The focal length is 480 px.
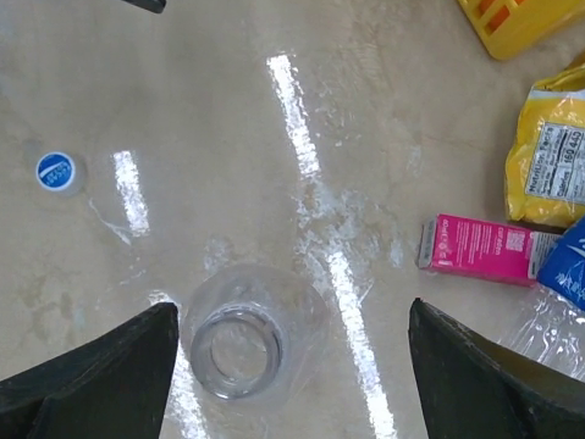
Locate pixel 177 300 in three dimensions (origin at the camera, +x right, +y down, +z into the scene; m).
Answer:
(-0.084, 0.060, 0.348)

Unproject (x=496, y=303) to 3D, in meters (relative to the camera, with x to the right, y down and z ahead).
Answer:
(0.150, 0.062, 0.348)

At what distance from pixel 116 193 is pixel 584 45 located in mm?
374

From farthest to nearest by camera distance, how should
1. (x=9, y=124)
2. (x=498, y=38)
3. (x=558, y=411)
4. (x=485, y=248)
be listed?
(x=9, y=124)
(x=498, y=38)
(x=485, y=248)
(x=558, y=411)

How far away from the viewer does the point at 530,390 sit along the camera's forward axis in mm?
77

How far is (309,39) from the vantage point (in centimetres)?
37.6

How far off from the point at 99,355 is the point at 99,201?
284 mm

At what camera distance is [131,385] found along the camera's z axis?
106 millimetres

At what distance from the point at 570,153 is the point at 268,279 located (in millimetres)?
228

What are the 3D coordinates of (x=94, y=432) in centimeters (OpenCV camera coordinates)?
(-3.7, 4.0, 8.7)

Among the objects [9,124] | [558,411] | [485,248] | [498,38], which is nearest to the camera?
[558,411]

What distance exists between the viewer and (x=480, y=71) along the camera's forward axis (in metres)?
0.372

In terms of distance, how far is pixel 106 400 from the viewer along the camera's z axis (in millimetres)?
92

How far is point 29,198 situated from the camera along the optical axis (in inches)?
14.13

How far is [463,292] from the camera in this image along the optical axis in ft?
1.145

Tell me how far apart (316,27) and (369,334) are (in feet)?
0.773

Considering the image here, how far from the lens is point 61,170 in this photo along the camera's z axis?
0.347 meters

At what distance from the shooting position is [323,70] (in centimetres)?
37.2

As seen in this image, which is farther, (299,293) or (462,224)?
(299,293)

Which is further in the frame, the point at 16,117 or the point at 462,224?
the point at 16,117

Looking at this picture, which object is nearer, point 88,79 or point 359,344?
point 359,344

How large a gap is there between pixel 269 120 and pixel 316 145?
4.1 cm

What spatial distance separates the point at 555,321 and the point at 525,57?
204 mm
